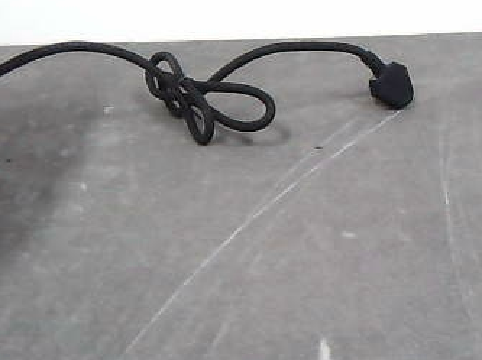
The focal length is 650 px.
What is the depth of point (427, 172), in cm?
45.3
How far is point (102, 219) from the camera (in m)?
0.402
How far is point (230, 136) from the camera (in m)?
0.505
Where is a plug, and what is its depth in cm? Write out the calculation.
Position in the image: (392, 88)
Edge pixels: (379, 72), (410, 101)
Size in the image = √((410 - 379)² + (101 - 72)²) = 42 px
True size ≈ 3.5 cm
Depth = focal length · true size / size in the image = 650 · 3.5 / 42 = 54.2 cm
